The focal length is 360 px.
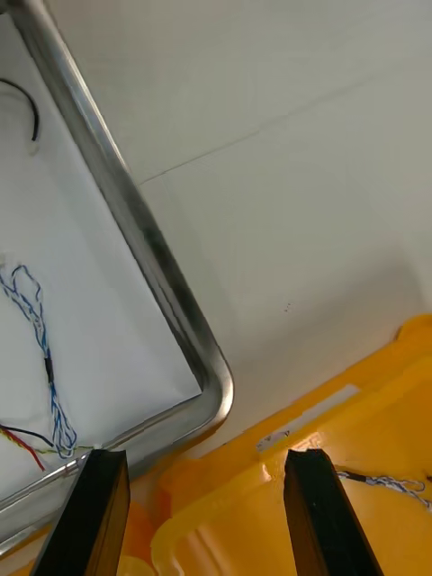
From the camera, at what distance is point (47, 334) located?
0.842ft

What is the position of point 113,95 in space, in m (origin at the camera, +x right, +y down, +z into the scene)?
(-0.068, -0.138, 0.254)

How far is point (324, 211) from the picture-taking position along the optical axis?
0.974 feet

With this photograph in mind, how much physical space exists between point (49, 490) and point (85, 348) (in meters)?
0.107

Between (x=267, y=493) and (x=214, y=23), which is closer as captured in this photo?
(x=214, y=23)

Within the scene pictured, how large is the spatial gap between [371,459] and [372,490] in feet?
0.103

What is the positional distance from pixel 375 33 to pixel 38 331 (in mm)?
360

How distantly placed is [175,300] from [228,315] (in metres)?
0.056

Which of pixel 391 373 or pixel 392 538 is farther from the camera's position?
pixel 392 538

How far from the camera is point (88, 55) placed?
0.814 ft

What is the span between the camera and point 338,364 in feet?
1.023

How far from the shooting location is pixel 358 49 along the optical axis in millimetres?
291

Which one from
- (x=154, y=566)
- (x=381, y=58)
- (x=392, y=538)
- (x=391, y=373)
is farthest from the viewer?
(x=392, y=538)

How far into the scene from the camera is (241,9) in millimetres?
268

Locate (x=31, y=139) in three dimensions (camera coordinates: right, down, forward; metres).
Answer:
(-0.123, -0.103, 0.243)

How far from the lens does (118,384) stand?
0.271 metres

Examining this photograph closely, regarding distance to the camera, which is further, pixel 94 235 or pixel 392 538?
pixel 392 538

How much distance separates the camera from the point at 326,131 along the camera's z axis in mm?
291

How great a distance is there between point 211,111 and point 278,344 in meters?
0.193

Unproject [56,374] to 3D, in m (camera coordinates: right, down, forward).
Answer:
(-0.112, 0.064, 0.260)

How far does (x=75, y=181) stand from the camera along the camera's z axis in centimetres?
25.2

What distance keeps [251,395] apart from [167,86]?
25.1cm

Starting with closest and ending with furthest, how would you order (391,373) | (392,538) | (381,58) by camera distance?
(391,373) → (381,58) → (392,538)
